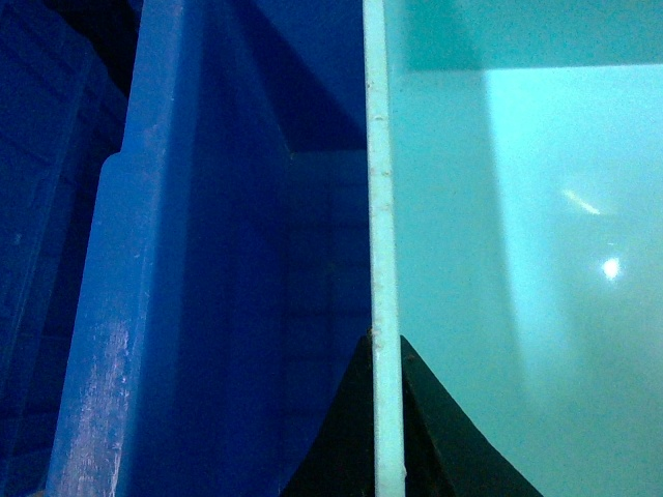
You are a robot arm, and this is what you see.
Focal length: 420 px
Now determine: the surface at (306, 366) or the surface at (64, 232), which is farther from the camera? Reply in plain English.

In terms of distance to the camera, between the surface at (306, 366) and the surface at (64, 232) the larger belongs to the surface at (64, 232).

Is the surface at (37, 180) further away from the camera than the surface at (204, 61)?

Yes

what is distance of the surface at (109, 236) to the camera
Measure in inches. Reply in plain English.

The z-distance from the camera to the surface at (109, 236) is 5.3 inches.

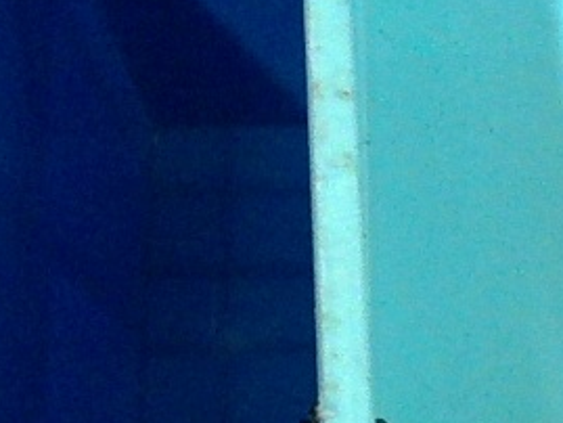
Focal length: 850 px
Now determine: the surface at (327, 386) or the surface at (191, 258), which is farther from the camera? Reply in plain English.

In terms of distance to the camera, between the surface at (327, 386) and the surface at (191, 258) the larger belongs to the surface at (191, 258).

Is the surface at (189, 11) further away from the camera than the surface at (467, 114)?

Yes

what is distance of the surface at (116, 107) to the camera
Measure in inches. Reply in plain English.

The z-distance from the camera to the surface at (116, 107) is 11.1 inches.

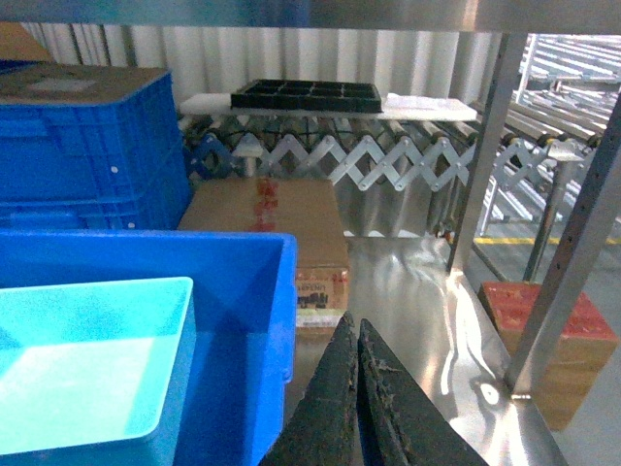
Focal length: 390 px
Now determine: the surface at (544, 226) or the surface at (316, 408), which is farther from the camera? Reply in plain English.

In terms of distance to the camera, between the surface at (544, 226) and the surface at (316, 408) the larger belongs to the surface at (544, 226).

Is the surface at (106, 116) further away from the camera than the surface at (292, 116)?

No

what is distance of the surface at (147, 117) to the camera
Measure in inches. Reply in plain English.

The z-distance from the camera to the surface at (147, 117) is 30.3 inches.

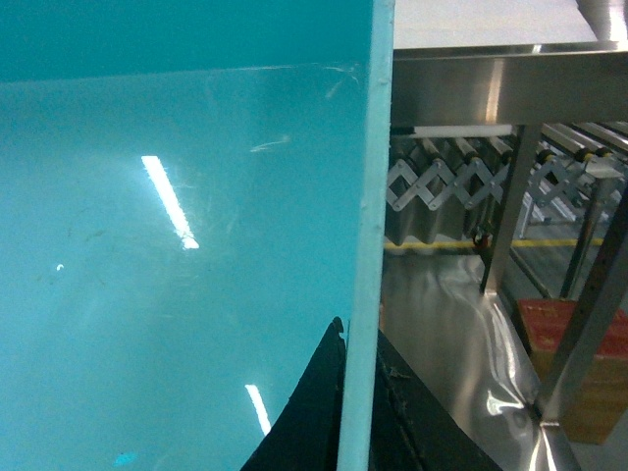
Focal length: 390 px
Now determine: the surface at (251, 263) or the surface at (605, 242), which is farther from the camera? Reply in plain English.

In terms of distance to the camera, between the surface at (251, 263) and the surface at (605, 242) the larger belongs to the surface at (605, 242).

Is the surface at (446, 396) further away from the camera than the surface at (264, 208)?

Yes

what is distance of the surface at (294, 125) to the camera
Measure in inches. Reply in plain English.

The z-distance from the camera to the surface at (294, 125) is 6.8 inches.

